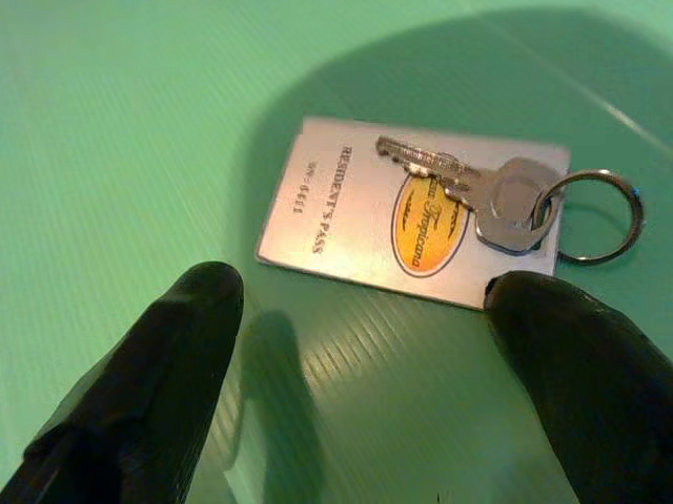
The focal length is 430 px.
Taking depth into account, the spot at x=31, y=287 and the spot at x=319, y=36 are 13 centimeters apart.
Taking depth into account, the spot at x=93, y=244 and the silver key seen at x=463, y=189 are 12 centimeters apart.
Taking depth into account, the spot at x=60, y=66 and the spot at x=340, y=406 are 18 centimeters apart.
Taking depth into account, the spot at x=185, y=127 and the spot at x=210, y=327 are 10 centimeters apart.
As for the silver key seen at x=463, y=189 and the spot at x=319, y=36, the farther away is the spot at x=319, y=36.
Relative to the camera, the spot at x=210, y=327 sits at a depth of 8 centimeters.
